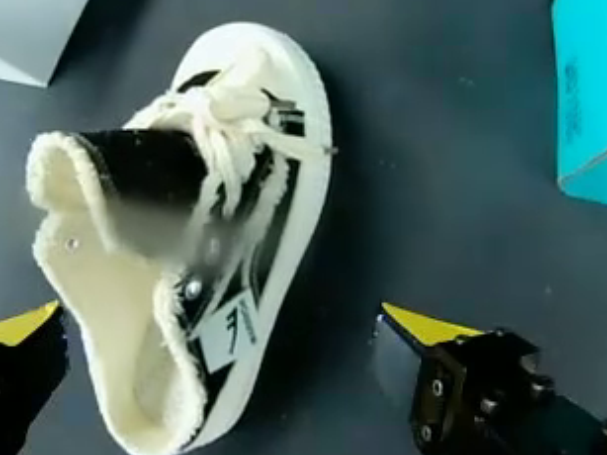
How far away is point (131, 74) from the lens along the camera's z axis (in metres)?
0.29

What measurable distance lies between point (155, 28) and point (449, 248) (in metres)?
0.27

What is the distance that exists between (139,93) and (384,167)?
0.19 metres

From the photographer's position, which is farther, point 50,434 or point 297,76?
point 50,434

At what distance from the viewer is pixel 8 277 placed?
0.950ft

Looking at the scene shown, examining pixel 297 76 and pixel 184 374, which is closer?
pixel 184 374

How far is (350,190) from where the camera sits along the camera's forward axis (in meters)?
0.24

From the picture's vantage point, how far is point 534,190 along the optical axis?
0.22m

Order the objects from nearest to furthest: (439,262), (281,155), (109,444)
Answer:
(281,155)
(439,262)
(109,444)

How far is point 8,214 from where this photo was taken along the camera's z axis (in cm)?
29.8

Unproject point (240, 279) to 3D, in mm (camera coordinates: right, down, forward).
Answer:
(-29, 25, 193)

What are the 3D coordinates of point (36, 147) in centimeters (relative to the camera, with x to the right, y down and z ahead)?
(-10.3, -2.9, 13.7)

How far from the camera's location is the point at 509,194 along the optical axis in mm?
221

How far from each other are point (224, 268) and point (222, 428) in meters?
0.11

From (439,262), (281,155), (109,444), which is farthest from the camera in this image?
(109,444)

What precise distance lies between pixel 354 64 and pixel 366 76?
0.01 metres

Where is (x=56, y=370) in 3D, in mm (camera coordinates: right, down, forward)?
(-68, 44, 101)

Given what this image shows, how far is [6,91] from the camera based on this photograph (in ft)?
1.05

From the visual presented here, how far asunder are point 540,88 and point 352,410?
220 millimetres

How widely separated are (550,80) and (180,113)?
223 mm

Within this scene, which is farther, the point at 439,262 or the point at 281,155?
the point at 439,262

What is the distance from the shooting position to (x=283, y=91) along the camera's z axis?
0.665ft

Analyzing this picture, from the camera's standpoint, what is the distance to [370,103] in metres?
0.24
